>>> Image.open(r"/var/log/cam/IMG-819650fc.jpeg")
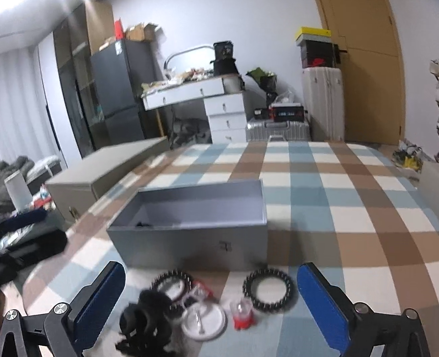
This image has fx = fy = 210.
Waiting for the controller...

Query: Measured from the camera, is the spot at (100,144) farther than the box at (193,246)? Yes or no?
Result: yes
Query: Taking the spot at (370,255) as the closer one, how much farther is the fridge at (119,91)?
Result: 1654 mm
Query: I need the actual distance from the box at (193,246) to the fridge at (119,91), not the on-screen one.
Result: 2162 mm
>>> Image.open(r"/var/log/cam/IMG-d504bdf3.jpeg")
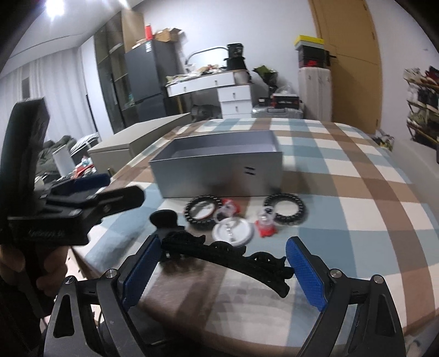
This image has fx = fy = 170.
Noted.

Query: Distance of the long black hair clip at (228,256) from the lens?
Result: 103 mm
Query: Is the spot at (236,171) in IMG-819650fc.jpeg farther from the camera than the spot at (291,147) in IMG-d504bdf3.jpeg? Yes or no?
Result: yes
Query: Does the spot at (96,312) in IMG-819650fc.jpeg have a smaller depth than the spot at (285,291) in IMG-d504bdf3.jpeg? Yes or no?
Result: yes
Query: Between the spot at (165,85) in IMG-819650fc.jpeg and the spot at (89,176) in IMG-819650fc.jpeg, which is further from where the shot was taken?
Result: the spot at (165,85) in IMG-819650fc.jpeg
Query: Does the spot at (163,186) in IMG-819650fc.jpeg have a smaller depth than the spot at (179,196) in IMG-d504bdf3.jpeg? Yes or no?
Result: no
